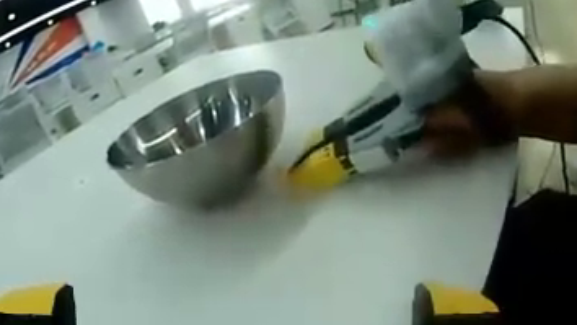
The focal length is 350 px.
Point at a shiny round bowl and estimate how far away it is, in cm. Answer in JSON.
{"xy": [196, 151], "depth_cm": 27.2}
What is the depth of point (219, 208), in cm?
35.0
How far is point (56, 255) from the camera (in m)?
0.37
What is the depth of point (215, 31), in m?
3.05
